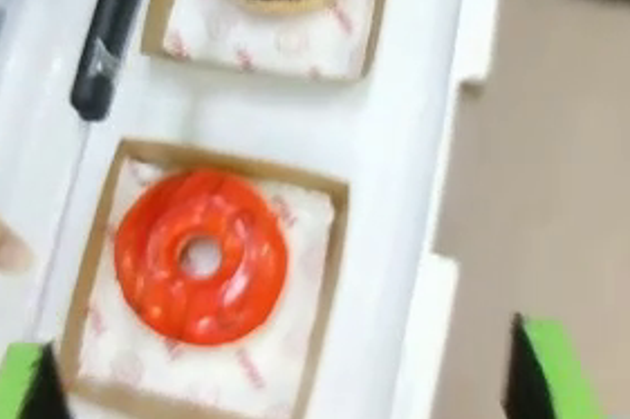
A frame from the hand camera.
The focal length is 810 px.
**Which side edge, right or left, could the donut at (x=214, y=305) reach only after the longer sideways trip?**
right

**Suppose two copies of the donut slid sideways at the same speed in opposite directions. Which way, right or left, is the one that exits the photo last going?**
right

